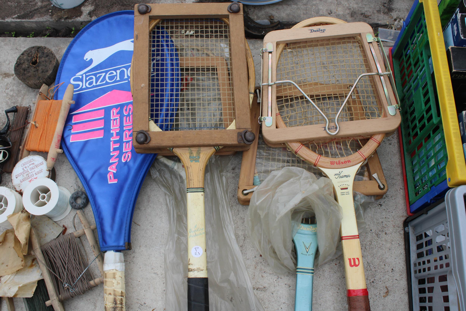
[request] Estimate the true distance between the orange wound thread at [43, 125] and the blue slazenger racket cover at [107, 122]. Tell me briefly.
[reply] Around 14 cm, point to point.
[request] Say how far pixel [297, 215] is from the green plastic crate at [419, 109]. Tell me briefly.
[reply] Around 31 cm.
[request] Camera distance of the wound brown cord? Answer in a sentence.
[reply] The depth is 81 cm.
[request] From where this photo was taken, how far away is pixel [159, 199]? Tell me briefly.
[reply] Looks like 88 cm.
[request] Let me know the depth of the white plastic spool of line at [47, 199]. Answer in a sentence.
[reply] I'd estimate 82 cm.
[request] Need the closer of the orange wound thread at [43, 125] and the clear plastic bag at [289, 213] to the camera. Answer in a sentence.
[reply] The clear plastic bag is closer.
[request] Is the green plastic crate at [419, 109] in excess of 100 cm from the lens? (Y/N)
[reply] N
